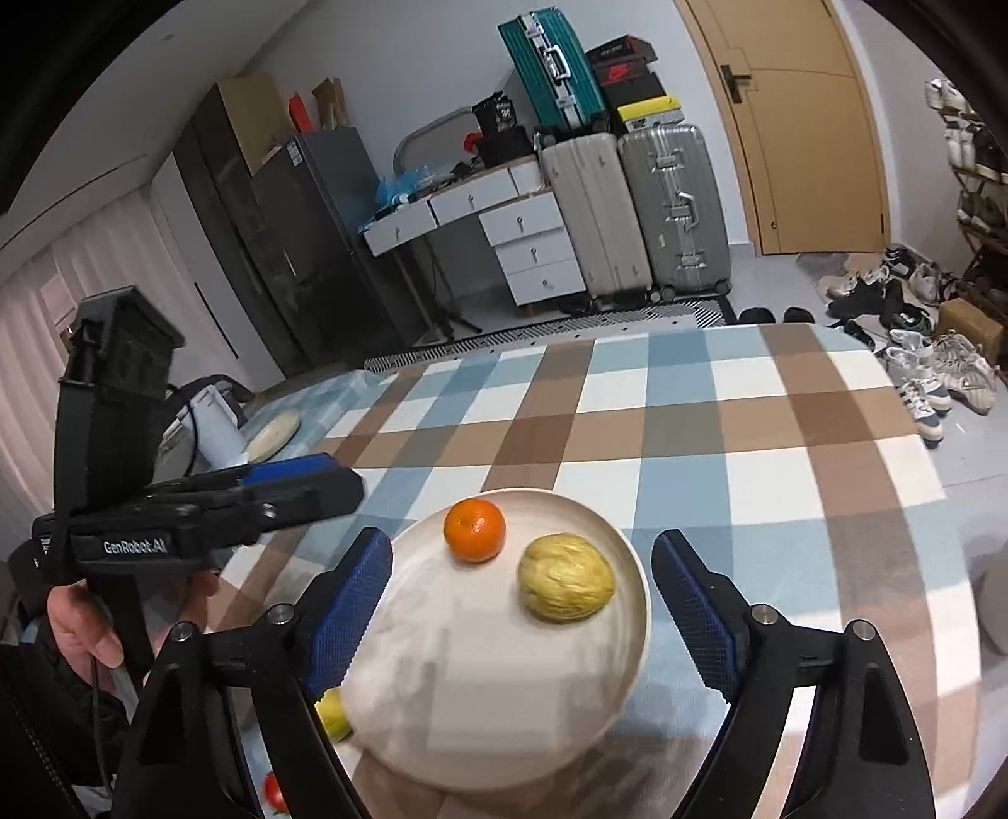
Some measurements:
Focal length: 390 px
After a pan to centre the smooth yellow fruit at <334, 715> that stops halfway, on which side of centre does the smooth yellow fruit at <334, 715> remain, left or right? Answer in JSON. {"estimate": "left"}
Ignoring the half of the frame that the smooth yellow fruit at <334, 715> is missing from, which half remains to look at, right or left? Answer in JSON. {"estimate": "left"}
